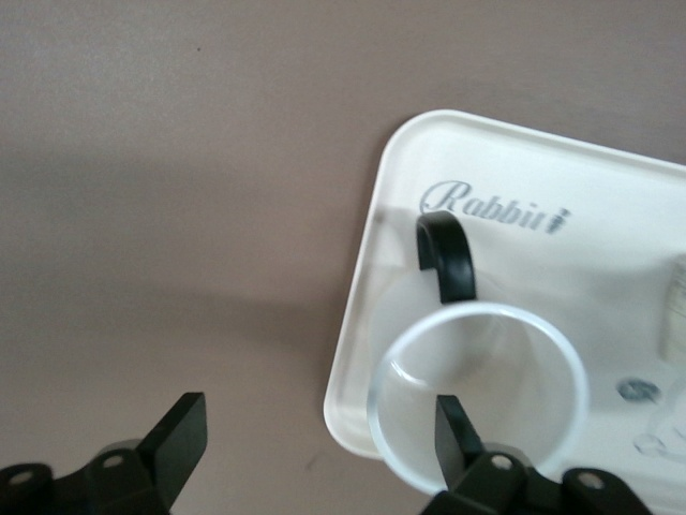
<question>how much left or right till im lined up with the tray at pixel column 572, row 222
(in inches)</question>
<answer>5.6 inches right</answer>
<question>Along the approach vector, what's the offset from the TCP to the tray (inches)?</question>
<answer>roughly 3.3 inches</answer>
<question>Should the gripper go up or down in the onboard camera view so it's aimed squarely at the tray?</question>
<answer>up</answer>
